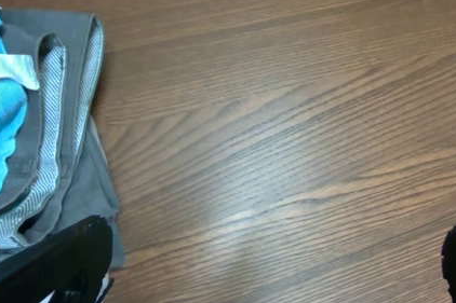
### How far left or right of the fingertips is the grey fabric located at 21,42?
left: 192 millimeters

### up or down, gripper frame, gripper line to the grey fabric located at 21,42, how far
up: 5 millimeters

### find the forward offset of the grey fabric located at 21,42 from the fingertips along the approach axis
about 183 millimeters

